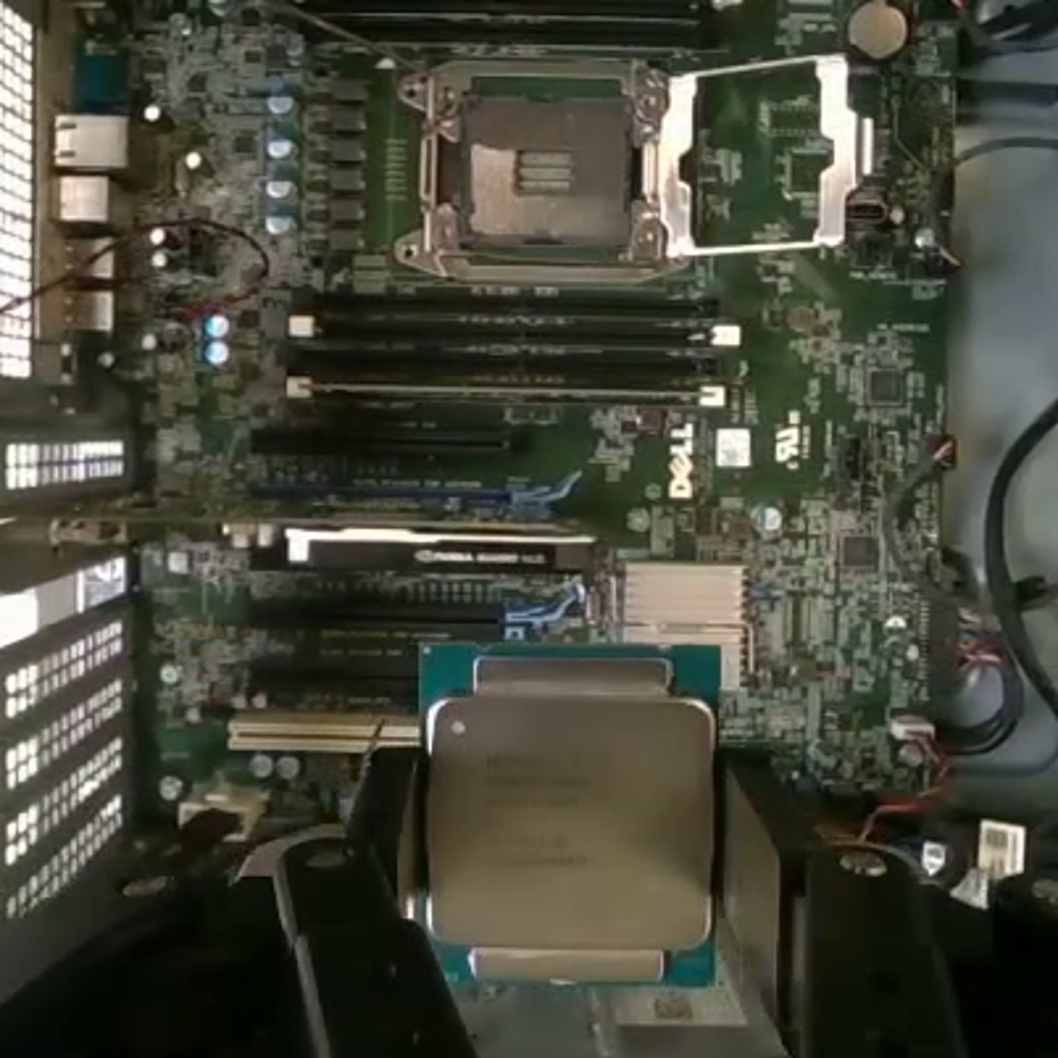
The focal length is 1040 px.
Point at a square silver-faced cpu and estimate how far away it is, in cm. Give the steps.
Location: (572, 804)
Edge pixels: (565, 975), (572, 693)
Size in the image = √((572 − 565)² + (975 − 693)²) = 282 px
Physical size ≈ 4.3 cm
Distance = focal length × physical size / size in the image = 1040 × 4.3 / 282 = 15.9 cm
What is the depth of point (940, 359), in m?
0.368
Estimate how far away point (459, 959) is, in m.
0.158
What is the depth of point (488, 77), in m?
0.362
